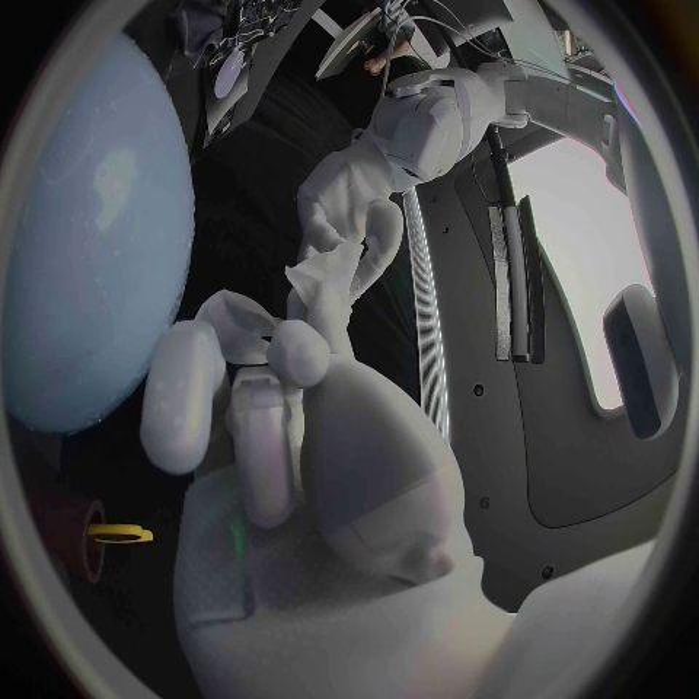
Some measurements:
| the surface at column 441, row 411 depth value | 1.35 metres |
| farther target (the surface at column 363, row 319, the surface at column 453, row 300) | the surface at column 453, row 300 |
| the surface at column 380, row 356 camera range | 1.22 metres |
